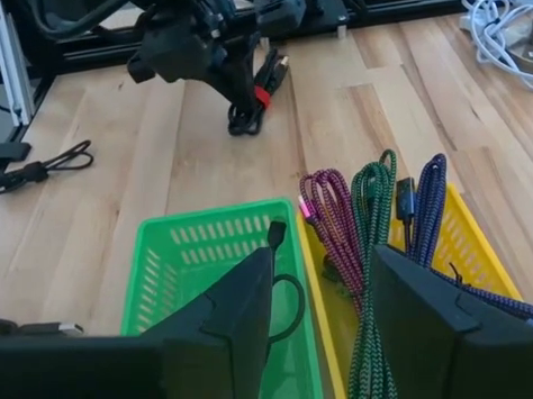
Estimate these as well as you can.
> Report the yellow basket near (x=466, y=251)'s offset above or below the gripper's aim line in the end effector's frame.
down by 5.9 cm
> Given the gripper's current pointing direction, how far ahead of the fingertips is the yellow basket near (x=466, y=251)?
approximately 11.5 cm
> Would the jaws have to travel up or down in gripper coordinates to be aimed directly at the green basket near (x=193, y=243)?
down
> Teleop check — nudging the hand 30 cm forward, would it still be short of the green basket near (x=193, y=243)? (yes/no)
no
